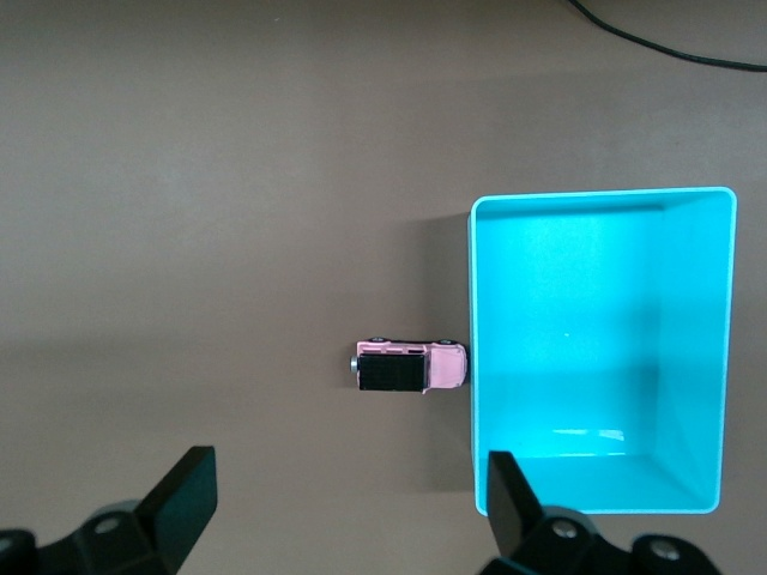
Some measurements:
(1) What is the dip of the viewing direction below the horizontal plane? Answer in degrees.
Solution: 82 deg
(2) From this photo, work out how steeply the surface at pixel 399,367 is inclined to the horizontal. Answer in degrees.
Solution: 3 deg
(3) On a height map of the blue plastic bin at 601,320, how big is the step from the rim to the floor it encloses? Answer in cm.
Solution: 9.7 cm
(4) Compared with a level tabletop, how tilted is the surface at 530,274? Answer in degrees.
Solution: 1 deg
